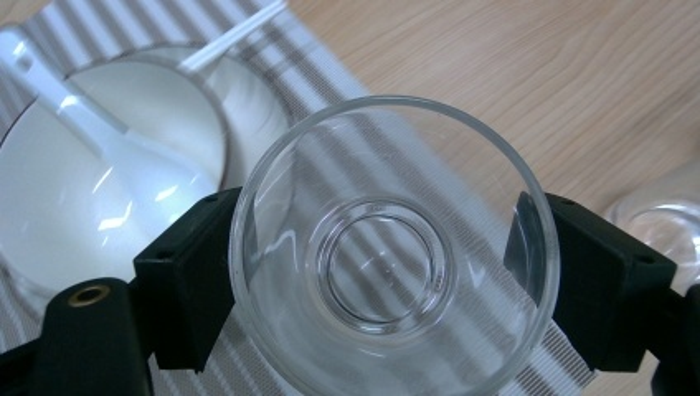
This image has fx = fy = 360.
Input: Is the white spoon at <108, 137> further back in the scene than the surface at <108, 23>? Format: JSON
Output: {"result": false}
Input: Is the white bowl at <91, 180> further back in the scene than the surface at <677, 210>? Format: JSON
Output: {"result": true}
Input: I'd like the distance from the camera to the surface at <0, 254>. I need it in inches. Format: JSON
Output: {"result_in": 8.0}
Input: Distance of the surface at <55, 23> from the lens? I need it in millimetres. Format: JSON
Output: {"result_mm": 289}
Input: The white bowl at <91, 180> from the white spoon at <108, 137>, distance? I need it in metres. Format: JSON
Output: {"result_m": 0.029}
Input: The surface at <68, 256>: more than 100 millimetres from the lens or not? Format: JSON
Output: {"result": true}
